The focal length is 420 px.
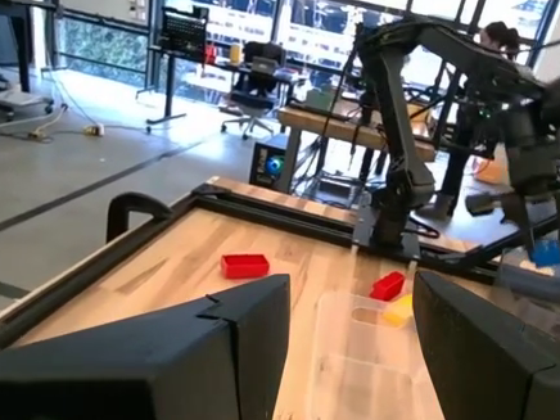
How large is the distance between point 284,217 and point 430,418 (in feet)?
1.507

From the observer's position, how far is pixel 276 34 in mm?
4155

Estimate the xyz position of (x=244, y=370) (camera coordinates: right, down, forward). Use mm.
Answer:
(-5, 24, 62)

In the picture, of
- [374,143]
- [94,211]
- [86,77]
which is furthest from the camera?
[86,77]

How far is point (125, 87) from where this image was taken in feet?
16.140

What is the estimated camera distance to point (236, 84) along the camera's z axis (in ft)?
13.192

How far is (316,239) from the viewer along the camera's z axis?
0.776m

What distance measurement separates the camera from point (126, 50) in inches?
185.17

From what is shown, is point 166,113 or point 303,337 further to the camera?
point 166,113

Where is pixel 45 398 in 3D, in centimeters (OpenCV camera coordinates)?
(-2.0, 1.7, 3.7)

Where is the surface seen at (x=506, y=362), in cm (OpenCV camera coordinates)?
(3.5, 2.3, 6.0)

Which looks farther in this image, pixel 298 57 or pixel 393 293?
pixel 298 57

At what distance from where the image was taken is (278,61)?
3.833 m

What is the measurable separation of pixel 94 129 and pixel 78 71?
5.070 ft

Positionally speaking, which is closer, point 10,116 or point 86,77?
point 10,116

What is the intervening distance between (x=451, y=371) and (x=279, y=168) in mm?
2694

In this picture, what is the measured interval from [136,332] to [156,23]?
4864mm

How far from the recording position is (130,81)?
4821 mm

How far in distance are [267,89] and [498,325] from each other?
4012 millimetres

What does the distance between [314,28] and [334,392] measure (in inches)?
162.94

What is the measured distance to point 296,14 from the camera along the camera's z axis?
4.068 m

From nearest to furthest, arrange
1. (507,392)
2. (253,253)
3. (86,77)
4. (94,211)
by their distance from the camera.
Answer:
(507,392), (253,253), (94,211), (86,77)

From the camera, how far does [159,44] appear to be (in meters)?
4.168
